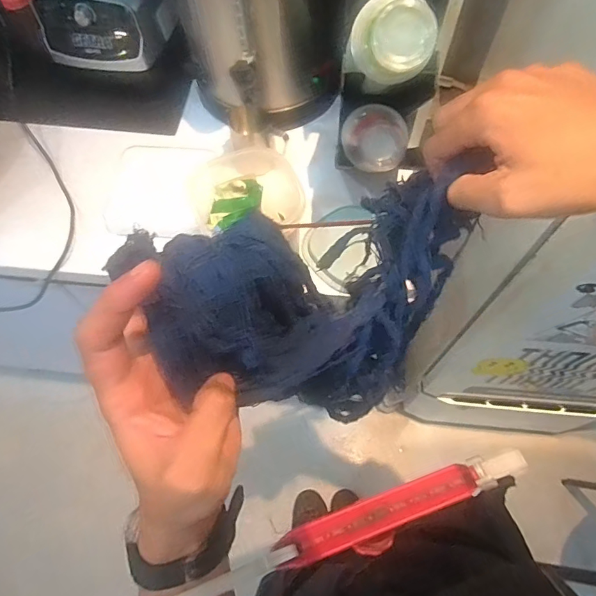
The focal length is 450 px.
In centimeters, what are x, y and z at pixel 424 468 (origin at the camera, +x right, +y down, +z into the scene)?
(41.2, 55.2, 147.6)

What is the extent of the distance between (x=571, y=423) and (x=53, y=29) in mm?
1658

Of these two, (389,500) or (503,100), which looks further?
(389,500)

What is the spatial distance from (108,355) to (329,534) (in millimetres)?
209

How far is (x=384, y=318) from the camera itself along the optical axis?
1.119 ft

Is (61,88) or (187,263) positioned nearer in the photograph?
(187,263)

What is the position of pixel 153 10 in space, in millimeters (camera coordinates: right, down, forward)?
(-242, -482, 752)

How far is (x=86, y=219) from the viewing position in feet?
2.419

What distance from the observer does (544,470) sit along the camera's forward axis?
1.450 meters

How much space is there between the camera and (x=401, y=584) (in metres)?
0.341

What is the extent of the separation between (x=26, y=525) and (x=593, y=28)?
2.117 metres

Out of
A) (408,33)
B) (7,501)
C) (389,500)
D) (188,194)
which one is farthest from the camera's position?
(7,501)

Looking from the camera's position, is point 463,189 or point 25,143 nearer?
point 463,189

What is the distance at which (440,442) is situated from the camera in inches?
57.97

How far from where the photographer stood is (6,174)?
0.792 metres

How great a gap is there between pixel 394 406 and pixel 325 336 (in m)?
1.282

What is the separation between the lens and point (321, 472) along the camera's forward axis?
1.476m

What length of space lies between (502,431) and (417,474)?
0.308 m

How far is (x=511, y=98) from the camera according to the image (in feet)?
0.778

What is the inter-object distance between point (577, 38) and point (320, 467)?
1292 mm

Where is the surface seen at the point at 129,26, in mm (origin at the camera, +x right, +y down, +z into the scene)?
(-273, -442, 732)

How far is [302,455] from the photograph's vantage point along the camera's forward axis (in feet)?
4.840

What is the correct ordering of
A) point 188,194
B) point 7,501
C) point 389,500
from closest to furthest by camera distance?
point 389,500 < point 188,194 < point 7,501
